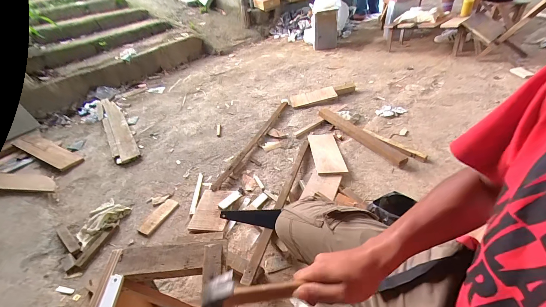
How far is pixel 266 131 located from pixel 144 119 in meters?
0.94

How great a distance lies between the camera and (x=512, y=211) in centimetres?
23.1

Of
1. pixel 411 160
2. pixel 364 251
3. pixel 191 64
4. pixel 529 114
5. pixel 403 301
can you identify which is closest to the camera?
pixel 529 114

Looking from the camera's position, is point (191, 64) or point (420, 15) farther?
point (191, 64)

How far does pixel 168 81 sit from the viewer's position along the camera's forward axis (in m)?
2.28

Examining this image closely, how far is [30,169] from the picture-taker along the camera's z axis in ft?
4.16

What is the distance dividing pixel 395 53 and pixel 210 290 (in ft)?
7.64

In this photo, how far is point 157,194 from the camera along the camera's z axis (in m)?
1.07

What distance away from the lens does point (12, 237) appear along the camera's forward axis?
0.93 meters

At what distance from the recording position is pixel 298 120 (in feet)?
4.63

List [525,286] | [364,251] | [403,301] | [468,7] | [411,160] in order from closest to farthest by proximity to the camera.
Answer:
[525,286]
[364,251]
[403,301]
[411,160]
[468,7]

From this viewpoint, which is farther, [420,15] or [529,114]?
[420,15]

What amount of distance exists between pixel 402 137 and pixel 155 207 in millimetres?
1209

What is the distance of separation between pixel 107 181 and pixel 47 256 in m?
0.42

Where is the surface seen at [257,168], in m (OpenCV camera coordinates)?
(-0.077, 0.072, 1.160)

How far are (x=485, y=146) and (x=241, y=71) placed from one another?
2.18 metres

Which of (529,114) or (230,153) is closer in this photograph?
(529,114)

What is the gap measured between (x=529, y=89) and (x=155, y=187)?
1.22 m

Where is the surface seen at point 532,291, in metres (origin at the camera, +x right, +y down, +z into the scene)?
(0.231, 0.122, 0.208)

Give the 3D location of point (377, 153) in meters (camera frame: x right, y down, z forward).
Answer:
(0.485, -0.002, 1.089)

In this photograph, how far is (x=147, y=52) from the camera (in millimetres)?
2286

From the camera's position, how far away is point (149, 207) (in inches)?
39.92

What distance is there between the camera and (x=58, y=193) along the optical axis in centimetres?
114.9
